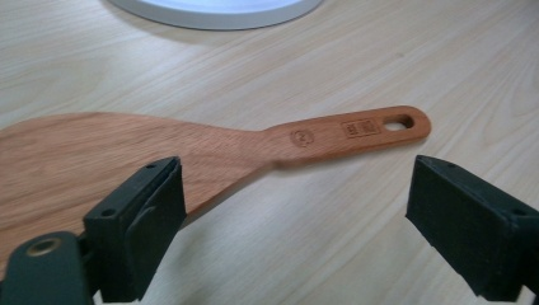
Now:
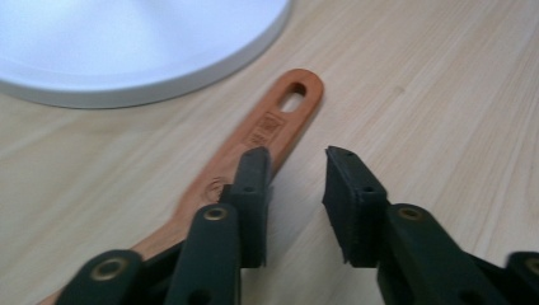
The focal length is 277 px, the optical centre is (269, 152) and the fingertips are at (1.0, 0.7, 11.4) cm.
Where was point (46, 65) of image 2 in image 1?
out of view
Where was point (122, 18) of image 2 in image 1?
out of view
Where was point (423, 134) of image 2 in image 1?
[413, 83]
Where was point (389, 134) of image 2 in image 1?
[386, 78]
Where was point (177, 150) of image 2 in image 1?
[232, 59]
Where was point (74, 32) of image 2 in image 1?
out of view
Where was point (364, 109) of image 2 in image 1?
[370, 61]
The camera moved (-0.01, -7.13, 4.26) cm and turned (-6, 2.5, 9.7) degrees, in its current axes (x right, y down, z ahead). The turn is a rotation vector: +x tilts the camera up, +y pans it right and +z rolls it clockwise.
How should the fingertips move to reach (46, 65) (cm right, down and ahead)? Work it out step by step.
Match in image 1: out of view, so can't triangulate
Depth: about 12.8 cm
Right of the camera = (x - centre x) * depth / focal length = (46 - 269) * 12.8 / 277 = -10.3 cm
Down from the camera = (y - centre y) * depth / focal length = (65 - 152) * 12.8 / 277 = -4.0 cm
From the fingertips = (right, down, depth) - fingertips = (-10.3, -4.0, 12.8) - (1.0, 0.7, 11.4) = (-11.3, -4.7, 1.4) cm
Between the fingers? no
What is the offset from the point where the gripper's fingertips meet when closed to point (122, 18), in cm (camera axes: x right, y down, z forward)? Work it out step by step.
Match in image 1: out of view, so can't triangulate
Depth: about 14.6 cm
Right of the camera = (x - centre x) * depth / focal length = (122 - 269) * 14.6 / 277 = -7.7 cm
Down from the camera = (y - centre y) * depth / focal length = (18 - 152) * 14.6 / 277 = -7.1 cm
From the fingertips = (right, down, depth) - fingertips = (-7.7, -7.1, 14.6) - (1.0, 0.7, 11.4) = (-8.7, -7.8, 3.2) cm
Between the fingers? no
